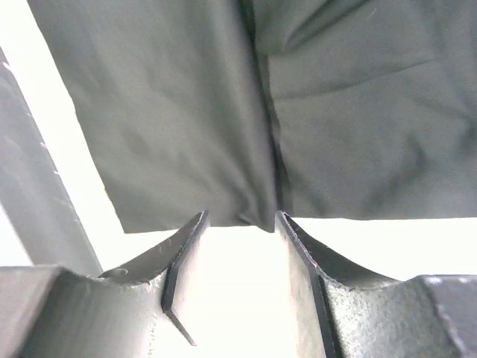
Right now, the black cloth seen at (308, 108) is 7 centimetres from the gripper tips.
